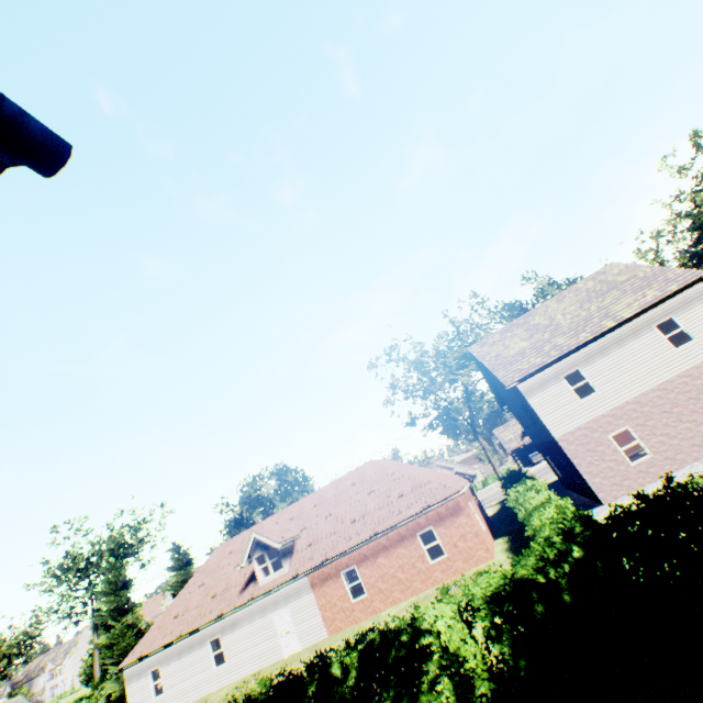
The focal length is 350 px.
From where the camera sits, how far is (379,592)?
19.2 metres

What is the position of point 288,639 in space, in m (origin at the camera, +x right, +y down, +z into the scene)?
(-3.65, 16.65, 20.30)

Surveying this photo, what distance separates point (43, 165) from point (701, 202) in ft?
148

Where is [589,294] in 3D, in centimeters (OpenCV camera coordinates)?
(1507, -359, 2228)

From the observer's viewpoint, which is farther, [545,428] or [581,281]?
[581,281]

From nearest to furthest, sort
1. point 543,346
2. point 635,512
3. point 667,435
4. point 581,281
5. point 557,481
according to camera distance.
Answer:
1. point 635,512
2. point 667,435
3. point 543,346
4. point 581,281
5. point 557,481

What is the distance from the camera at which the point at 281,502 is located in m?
36.0

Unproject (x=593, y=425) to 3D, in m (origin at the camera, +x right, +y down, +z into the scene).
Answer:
(12.22, 3.74, 17.73)

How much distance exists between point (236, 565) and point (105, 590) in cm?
1104

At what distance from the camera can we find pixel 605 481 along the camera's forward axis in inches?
668

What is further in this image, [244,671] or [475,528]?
[244,671]

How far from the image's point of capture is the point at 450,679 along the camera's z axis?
22.2 ft

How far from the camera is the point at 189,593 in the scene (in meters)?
25.6

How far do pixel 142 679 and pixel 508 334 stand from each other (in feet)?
108

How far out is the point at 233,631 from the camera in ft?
70.4

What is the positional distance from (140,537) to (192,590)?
3358cm

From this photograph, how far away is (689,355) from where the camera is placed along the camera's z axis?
56.2 ft

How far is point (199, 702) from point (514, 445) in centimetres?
5375

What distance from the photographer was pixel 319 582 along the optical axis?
20422 mm

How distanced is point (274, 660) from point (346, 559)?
710 centimetres

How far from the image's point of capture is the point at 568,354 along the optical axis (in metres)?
18.6

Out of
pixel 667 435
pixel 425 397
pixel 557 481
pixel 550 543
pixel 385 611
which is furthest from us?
pixel 425 397

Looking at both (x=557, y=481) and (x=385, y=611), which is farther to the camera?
(x=557, y=481)
